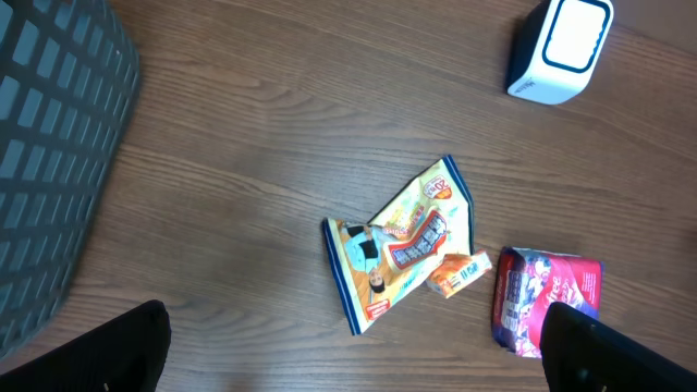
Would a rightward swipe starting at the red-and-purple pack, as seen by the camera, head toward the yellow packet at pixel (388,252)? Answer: no
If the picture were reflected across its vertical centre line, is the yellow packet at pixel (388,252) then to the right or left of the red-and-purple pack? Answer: right
